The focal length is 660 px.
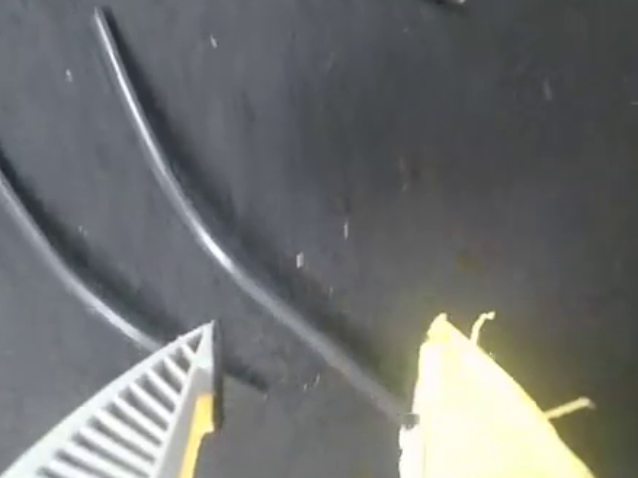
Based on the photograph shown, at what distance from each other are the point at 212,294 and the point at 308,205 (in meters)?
0.034

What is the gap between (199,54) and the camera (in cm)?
16.1

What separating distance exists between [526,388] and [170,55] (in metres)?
0.127

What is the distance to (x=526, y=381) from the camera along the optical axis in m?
0.180

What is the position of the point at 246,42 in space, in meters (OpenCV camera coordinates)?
(-0.018, -0.048, 0.161)

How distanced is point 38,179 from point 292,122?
0.066 m

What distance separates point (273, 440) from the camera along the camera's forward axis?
181 mm

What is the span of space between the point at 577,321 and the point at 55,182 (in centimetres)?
14.0

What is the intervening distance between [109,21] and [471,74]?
0.089m

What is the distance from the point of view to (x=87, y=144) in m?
0.164

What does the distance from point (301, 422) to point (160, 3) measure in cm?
11.4

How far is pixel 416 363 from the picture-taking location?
0.584 feet

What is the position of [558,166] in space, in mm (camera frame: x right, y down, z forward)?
(60, -18, 169)

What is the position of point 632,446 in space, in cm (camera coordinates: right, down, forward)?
(8.5, 5.7, 18.4)

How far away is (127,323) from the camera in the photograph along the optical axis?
0.173 m

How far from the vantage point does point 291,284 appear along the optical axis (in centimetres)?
17.3

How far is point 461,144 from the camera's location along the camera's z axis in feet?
0.550

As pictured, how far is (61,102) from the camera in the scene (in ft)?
0.532
